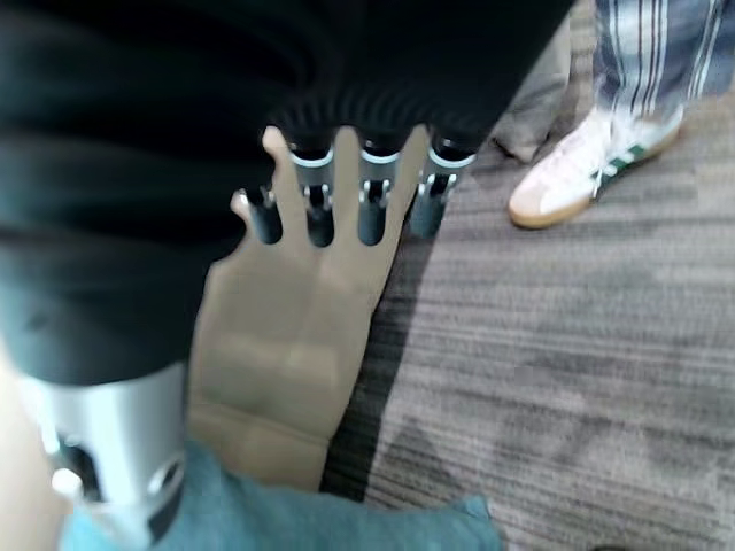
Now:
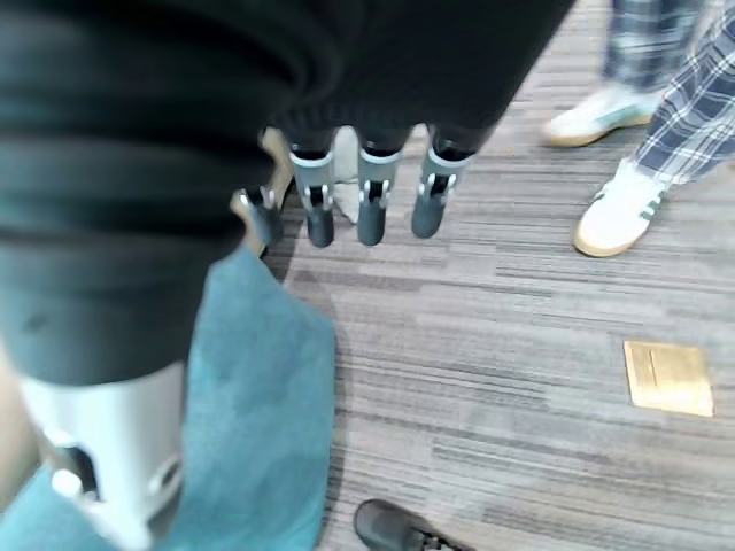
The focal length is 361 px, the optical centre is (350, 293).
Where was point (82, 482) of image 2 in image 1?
on the gripper
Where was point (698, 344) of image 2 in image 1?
out of view
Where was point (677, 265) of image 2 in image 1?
out of view
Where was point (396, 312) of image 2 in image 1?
[615, 267]
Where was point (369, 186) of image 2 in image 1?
on the gripper
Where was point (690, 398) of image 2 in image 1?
out of view
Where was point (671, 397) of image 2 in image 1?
out of view
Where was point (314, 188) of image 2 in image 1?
on the gripper
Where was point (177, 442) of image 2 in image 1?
on the gripper
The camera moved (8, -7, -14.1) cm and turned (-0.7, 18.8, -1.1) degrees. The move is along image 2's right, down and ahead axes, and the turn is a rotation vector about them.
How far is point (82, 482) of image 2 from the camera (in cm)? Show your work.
Match in image 1: it moves with the camera, so can't triangulate
Estimated depth ≈ 6.5 cm
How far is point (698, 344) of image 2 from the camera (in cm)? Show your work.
Match in image 1: out of view, so can't triangulate
Estimated depth ≈ 54.8 cm
